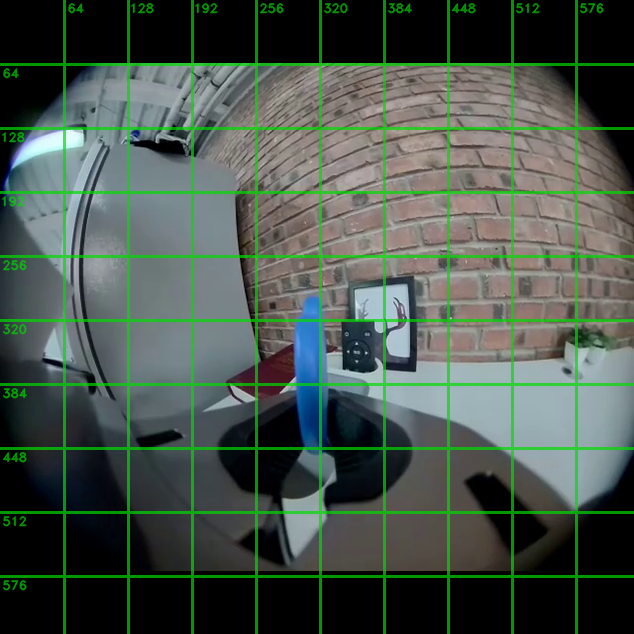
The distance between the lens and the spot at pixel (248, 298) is sixty-four centimetres.
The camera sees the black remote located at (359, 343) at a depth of seventeen centimetres.
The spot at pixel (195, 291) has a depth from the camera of thirty-seven centimetres.
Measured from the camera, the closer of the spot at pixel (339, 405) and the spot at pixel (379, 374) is the spot at pixel (339, 405).
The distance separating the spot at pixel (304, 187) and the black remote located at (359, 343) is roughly forty-eight centimetres.
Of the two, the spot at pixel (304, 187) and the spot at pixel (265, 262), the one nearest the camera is the spot at pixel (304, 187).
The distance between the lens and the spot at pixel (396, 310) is thirty-one centimetres.
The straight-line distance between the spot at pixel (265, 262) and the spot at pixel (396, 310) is forty-seven centimetres.
